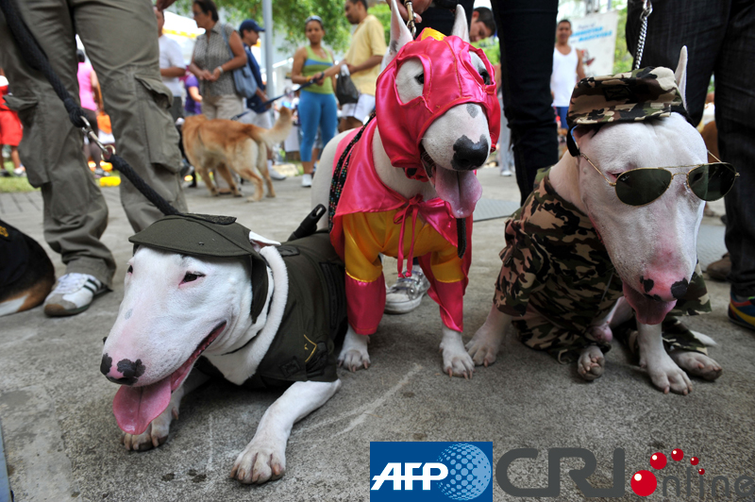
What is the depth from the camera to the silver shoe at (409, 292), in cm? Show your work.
Edge pixels: (384, 311), (426, 277)
Physical size across the line of sight ≈ 27.0 cm
Size in pixels = √((426 - 384)² + (311 - 277)²) = 54 px
Focal length ≈ 440 px
Depth = focal length × physical size / size in pixels = 440 × 27.0 / 54 = 220.0 cm
